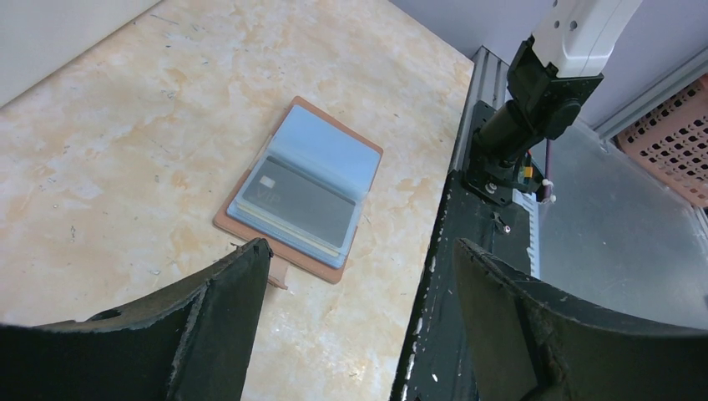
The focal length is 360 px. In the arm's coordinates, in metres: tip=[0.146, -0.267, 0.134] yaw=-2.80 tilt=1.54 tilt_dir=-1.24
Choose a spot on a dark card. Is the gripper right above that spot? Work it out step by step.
Dark card: pixel (303, 203)
Spot straight below the gripper: (285, 336)
Gap right in the picture ~ -0.002 m
Gap up in the picture ~ 0.101 m
Picture right, in the arm's axes = (cos(yaw), sin(yaw)) = (cos(-2.80), sin(-2.80)) = (-0.942, -0.335)
Picture up, in the arm's axes = (-sin(yaw), cos(yaw)) = (0.335, -0.942)
Move = gap right * picture right + gap up * picture up = -0.002 * (-0.942, -0.335) + 0.101 * (0.335, -0.942) = (0.036, -0.094) m
Target = tip + move = (0.146, -0.267) + (0.036, -0.094) = (0.182, -0.361) m
Length of the move = sqrt(0.036**2 + (-0.094)**2) = 0.101 m
Lined up (within 0.02 m)? 0.101 >= 0.02, so no
